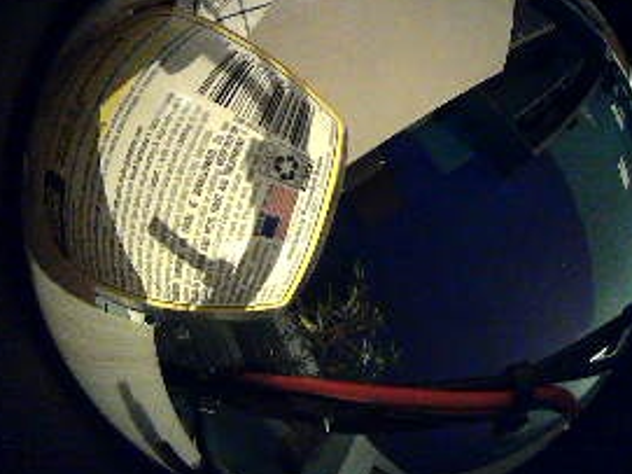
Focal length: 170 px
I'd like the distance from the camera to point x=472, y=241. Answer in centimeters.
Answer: 88.2 cm or so.
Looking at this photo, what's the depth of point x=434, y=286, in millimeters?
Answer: It's 992 mm away.
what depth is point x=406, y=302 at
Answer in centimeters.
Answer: Maybe 108.9 cm.
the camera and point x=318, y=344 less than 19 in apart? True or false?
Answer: false
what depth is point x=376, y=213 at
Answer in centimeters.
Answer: Somewhere near 136.6 cm.
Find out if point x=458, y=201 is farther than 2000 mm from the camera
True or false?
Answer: false
